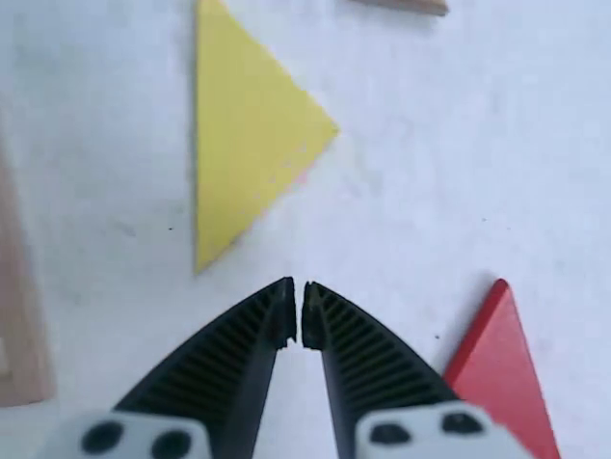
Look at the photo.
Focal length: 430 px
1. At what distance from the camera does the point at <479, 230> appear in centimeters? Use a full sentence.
Relative to the camera, the point at <479, 230> sits at a depth of 15 centimetres.
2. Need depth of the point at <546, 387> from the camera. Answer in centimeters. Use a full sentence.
The point at <546, 387> is at a depth of 15 centimetres.
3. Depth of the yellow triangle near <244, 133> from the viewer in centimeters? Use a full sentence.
The photo places the yellow triangle near <244, 133> at a depth of 14 centimetres.
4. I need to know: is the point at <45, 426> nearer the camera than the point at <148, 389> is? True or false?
false
